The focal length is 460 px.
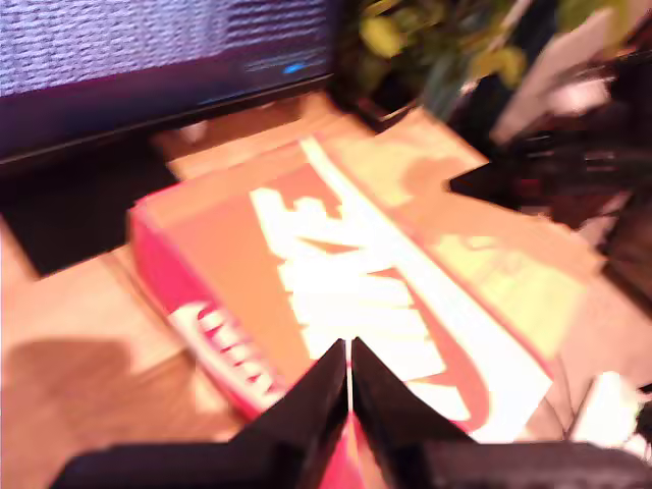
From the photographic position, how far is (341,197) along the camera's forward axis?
18.62 inches

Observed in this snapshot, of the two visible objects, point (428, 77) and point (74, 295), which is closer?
point (74, 295)

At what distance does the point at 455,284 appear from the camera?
459 millimetres

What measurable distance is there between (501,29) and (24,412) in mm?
714

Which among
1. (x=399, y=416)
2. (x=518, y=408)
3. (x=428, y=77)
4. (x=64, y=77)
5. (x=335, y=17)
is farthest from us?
(x=428, y=77)

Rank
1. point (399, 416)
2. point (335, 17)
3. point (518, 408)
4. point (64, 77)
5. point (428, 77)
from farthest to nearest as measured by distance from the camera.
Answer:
1. point (428, 77)
2. point (335, 17)
3. point (518, 408)
4. point (64, 77)
5. point (399, 416)

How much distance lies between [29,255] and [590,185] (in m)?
0.53

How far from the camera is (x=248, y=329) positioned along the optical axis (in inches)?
14.21

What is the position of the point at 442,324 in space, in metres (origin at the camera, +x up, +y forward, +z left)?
(-0.065, 0.427, -0.097)

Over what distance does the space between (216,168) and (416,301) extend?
1.029 ft

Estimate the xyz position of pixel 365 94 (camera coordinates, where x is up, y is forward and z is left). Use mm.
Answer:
(255, 733, -44)

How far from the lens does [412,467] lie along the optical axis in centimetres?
6.2

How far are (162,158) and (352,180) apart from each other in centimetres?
23.9

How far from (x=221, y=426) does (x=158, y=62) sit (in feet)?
1.06

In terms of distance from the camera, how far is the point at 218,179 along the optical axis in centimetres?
42.3

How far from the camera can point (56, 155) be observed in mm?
383

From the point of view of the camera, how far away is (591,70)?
0.39 meters

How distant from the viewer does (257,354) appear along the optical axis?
0.36m

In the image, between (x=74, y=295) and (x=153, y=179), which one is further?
(x=153, y=179)

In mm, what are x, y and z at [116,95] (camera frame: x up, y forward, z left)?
(132, 385, 183)

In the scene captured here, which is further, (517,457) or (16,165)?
(16,165)

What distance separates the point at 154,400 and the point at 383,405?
0.38m

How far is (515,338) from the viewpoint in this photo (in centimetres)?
44.5
